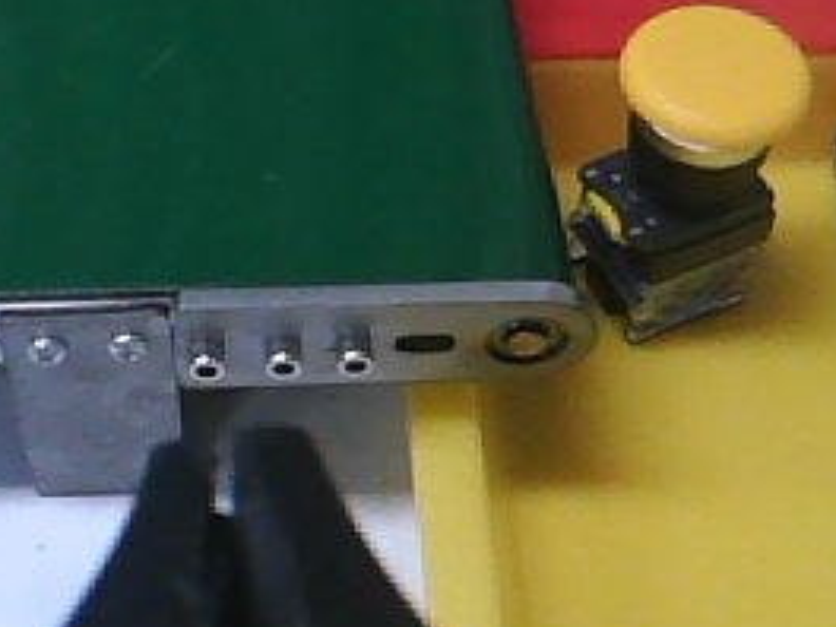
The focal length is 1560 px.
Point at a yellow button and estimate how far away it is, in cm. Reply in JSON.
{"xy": [717, 74], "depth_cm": 31.8}
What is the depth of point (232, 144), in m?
0.32
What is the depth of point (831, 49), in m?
0.39
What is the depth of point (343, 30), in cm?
33.8
